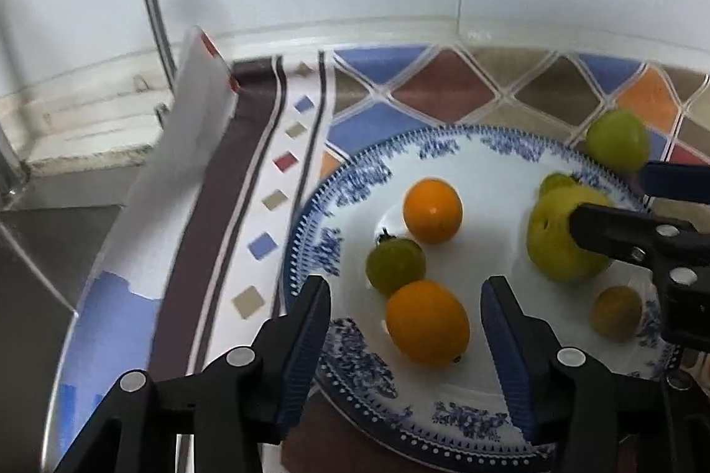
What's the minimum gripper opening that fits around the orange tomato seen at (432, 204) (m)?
0.03 m

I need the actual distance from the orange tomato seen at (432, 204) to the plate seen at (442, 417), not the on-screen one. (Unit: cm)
10 cm

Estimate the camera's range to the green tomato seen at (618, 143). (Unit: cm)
23 cm

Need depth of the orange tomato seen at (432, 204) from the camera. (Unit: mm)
191 mm

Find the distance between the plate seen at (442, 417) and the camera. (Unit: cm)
13 cm

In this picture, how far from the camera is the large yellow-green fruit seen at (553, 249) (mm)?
167 mm

